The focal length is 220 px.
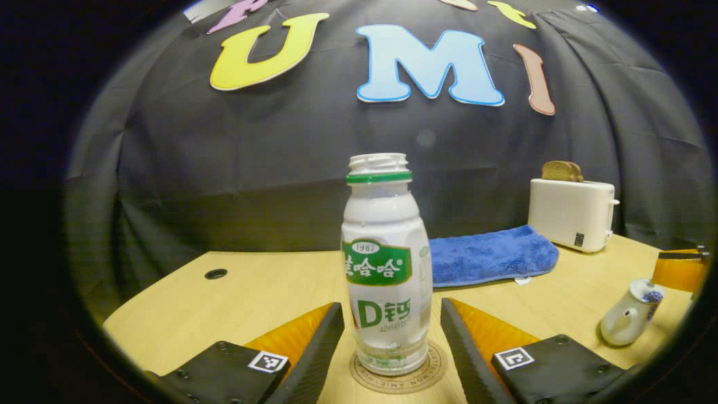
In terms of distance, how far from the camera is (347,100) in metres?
0.441

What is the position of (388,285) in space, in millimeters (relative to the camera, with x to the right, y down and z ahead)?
(15, 53, 112)

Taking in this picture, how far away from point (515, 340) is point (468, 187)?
455mm

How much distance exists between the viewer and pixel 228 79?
0.424 metres

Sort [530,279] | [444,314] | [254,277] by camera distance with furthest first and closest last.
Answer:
[254,277]
[530,279]
[444,314]

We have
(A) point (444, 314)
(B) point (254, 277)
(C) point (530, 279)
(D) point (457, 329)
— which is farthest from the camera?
(B) point (254, 277)

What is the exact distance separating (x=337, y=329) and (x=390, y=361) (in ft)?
0.175

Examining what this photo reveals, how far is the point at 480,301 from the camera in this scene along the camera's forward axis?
23.8 cm

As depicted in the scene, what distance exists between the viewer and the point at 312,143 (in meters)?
0.454

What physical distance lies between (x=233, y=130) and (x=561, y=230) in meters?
0.838

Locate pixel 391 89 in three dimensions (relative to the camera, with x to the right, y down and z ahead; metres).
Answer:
(0.065, -0.290, 0.434)

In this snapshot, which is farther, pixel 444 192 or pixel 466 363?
pixel 444 192

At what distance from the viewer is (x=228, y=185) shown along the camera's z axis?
46.4 centimetres

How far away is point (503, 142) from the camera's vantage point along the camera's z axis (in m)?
0.448

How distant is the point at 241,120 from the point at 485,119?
0.596m

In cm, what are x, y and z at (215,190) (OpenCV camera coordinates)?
(-36.6, -3.6, 46.6)

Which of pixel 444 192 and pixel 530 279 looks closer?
pixel 530 279

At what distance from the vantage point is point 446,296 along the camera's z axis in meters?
0.268

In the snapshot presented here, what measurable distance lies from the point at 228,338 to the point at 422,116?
23.09 inches

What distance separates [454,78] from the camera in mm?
427

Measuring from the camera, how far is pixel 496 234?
39.1 centimetres

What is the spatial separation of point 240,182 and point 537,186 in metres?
0.743

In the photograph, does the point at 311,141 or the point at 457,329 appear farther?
the point at 311,141
